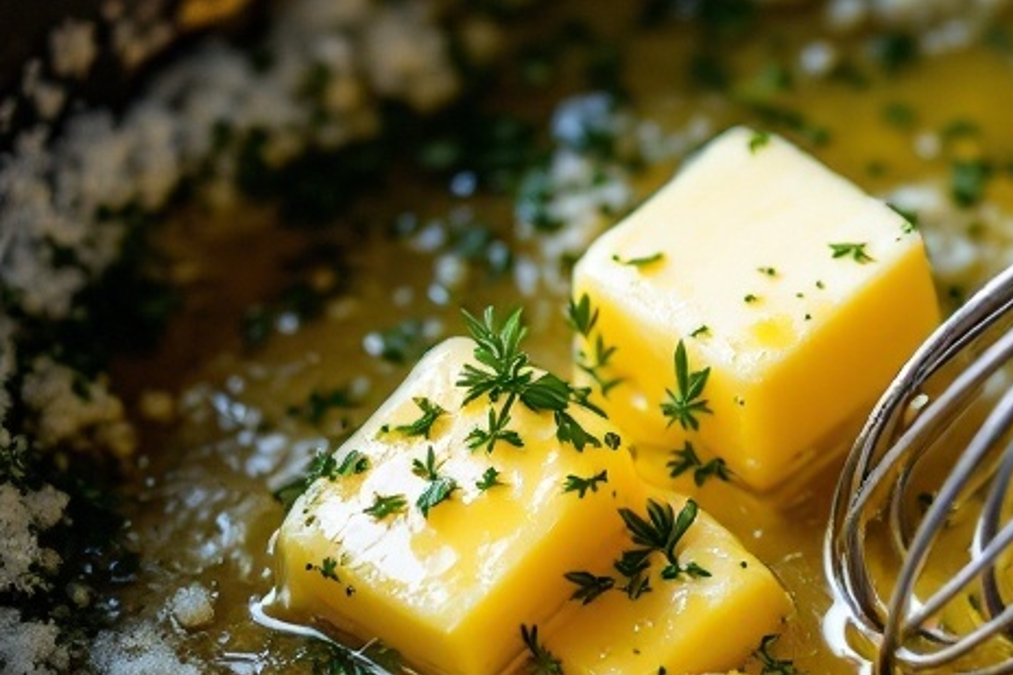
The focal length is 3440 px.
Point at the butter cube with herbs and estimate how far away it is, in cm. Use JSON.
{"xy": [459, 512], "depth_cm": 31.8}
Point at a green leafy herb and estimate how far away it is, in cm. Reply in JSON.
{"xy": [522, 381], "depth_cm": 32.0}
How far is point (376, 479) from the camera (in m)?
0.323
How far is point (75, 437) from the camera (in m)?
0.343
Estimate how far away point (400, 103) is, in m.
0.372
